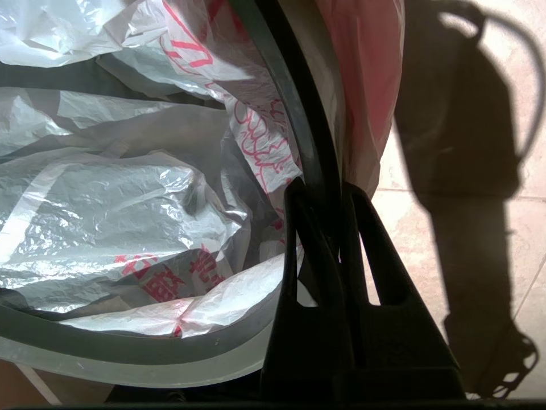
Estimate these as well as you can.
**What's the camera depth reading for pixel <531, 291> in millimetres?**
494mm.

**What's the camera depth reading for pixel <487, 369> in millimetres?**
611mm.

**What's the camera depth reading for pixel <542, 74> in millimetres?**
335mm.

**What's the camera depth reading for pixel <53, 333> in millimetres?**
209mm.

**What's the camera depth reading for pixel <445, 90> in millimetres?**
363mm.

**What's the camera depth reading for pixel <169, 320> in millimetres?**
195mm.

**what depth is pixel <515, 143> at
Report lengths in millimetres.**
379mm.

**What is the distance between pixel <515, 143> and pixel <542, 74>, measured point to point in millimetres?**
74mm.

